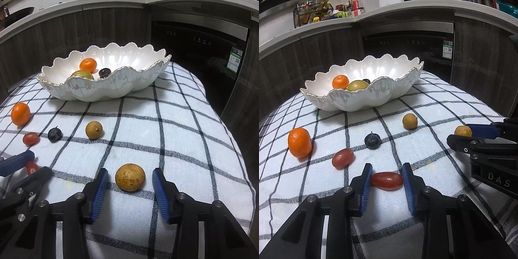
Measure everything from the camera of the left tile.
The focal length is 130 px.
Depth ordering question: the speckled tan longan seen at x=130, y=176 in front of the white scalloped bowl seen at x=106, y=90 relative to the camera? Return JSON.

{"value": true}

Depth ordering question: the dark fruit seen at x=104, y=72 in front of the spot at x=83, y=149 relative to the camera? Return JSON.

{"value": false}

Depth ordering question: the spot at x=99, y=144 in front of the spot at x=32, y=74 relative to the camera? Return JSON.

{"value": true}

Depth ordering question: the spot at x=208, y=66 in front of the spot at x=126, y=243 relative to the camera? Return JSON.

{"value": false}

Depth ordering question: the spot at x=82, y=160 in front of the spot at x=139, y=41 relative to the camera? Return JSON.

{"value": true}

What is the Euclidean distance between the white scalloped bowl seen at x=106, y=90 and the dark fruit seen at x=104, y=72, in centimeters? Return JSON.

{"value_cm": 11.6}

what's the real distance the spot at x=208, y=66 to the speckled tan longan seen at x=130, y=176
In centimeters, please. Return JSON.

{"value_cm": 51.4}

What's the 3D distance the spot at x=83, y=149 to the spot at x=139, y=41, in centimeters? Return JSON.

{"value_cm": 82.4}

